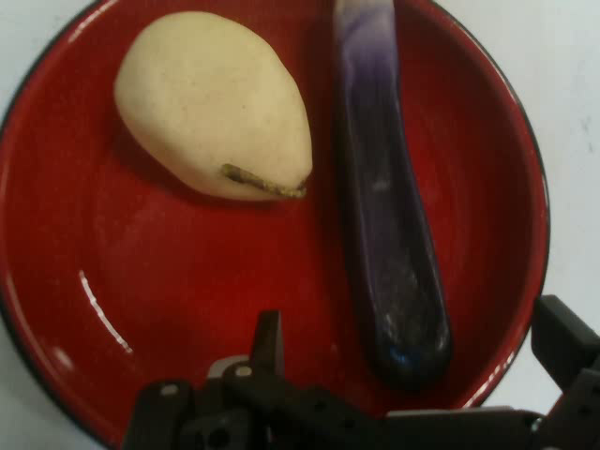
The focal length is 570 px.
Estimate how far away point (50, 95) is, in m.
0.255
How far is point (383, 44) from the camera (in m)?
0.270
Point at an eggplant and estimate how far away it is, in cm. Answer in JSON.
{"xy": [389, 235], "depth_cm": 25.7}
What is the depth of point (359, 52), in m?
0.269
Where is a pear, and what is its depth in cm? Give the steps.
Location: (217, 104)
Edge pixels: (137, 37), (305, 181)
Size in the image = sqrt((305 - 137)^2 + (181 - 37)^2) = 221 px
Actual size ≈ 9.1 cm
Depth = focal length * actual size / size in the image = 570 * 9.1 / 221 = 23.5 cm
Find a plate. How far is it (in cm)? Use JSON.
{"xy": [57, 282], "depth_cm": 25.0}
